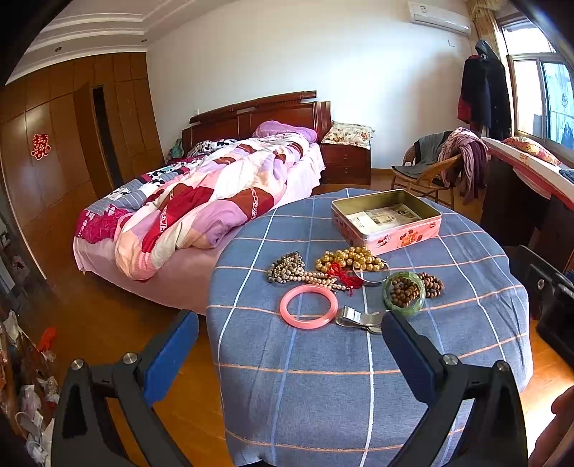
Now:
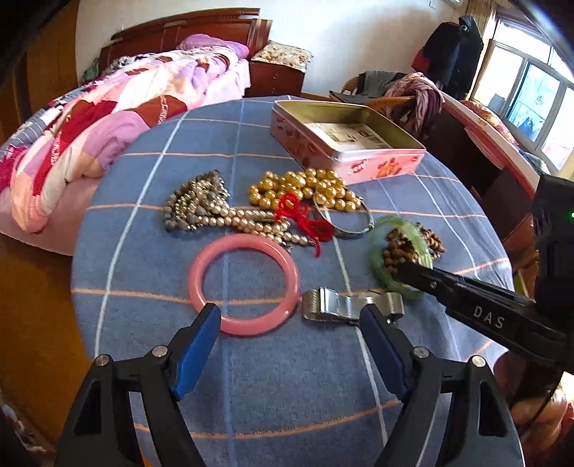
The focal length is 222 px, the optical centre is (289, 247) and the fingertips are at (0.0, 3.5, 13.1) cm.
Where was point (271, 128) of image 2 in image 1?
[332, 219]
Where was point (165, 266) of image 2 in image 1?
[268, 298]
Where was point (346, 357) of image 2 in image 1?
[357, 344]
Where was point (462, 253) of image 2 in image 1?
[467, 288]
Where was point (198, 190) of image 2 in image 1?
[287, 262]
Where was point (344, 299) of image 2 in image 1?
[359, 314]
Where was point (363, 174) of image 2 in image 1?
[388, 246]
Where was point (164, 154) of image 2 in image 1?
[264, 240]
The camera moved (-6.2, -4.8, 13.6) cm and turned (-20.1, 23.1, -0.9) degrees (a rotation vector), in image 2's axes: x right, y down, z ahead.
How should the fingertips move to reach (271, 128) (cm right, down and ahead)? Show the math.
Same point in image 1: (332, 219)
Lens distortion: too large to triangulate
Estimated depth ≈ 27.1 cm
Right of the camera ≈ -2.4 cm
Down from the camera ≈ -16.4 cm
Offset = (right, down, depth) − fingertips = (-2.4, -16.4, 27.1) − (0.0, 3.5, 13.1) = (-2.4, -19.9, 14.0) cm
Between the fingers? no
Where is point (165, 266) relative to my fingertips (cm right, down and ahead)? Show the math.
Same point in image 1: (268, 298)
Lens distortion: significant, but it mostly cancels in the depth
Corrected for the turn = (268, 298) rotated by (20.1, -23.1, 0.9) degrees = (169, 218)
Shift in y = 218 − 266 = -48 px
Pixels from centre = 218 − 247 = -29 px
Depth = (focal length × move down − pixels from centre × move ahead) ÷ shift = (222 × (-4.8) − (-29) × 13.6) ÷ (-48) = (-1065.6 − (-394.4)) ÷ (-48) = -671.2 ÷ (-48) = 14.0 cm
Right of the camera ≈ -8.8 cm
Down from the camera ≈ 1.3 cm
Offset = (right, down, depth) − fingertips = (-8.8, 1.3, 14.0) − (0.0, 3.5, 13.1) = (-8.8, -2.2, 0.9) cm
Between the fingers? no
